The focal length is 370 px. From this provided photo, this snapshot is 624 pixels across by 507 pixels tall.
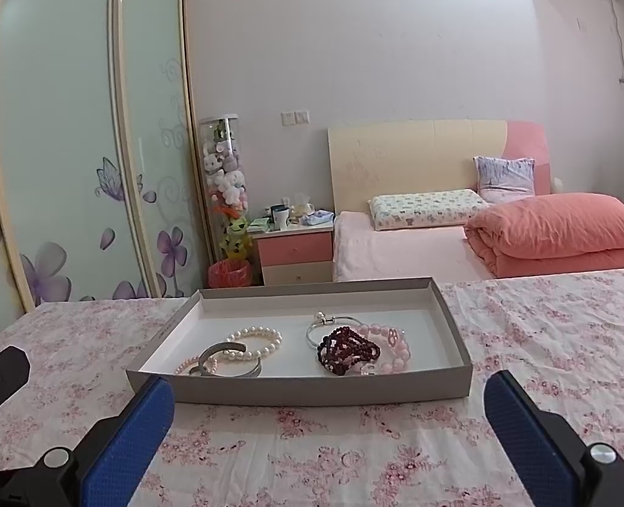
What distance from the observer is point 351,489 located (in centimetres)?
21.6

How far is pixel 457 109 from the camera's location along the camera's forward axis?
2.182 metres

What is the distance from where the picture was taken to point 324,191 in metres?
2.414

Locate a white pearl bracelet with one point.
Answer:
[258, 341]

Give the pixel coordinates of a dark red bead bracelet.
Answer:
(346, 352)

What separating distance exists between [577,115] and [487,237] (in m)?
1.709

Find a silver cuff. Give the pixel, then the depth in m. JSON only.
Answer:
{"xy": [224, 363], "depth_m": 0.387}

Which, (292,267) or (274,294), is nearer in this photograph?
(274,294)

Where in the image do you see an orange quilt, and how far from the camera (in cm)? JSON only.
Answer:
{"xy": [555, 234], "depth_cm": 109.6}

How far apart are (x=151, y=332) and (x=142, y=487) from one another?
0.922 ft

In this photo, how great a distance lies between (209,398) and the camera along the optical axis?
0.318 m

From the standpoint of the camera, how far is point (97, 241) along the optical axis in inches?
53.73

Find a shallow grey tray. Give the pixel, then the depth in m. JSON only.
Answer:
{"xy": [307, 391], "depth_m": 0.299}

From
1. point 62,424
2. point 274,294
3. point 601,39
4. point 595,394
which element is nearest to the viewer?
point 595,394

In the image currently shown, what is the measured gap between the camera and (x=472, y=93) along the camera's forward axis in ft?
7.018

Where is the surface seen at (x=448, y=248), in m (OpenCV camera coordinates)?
(0.599, -0.027, 1.577)

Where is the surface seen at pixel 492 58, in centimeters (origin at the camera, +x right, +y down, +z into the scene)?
(118.5, -132.7, 205.0)

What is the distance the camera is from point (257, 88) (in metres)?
2.253

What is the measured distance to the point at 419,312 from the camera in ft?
1.465

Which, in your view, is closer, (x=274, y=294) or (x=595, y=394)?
(x=595, y=394)

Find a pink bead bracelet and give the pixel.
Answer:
(394, 345)

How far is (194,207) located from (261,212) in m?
0.449

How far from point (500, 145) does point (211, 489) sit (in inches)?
97.50
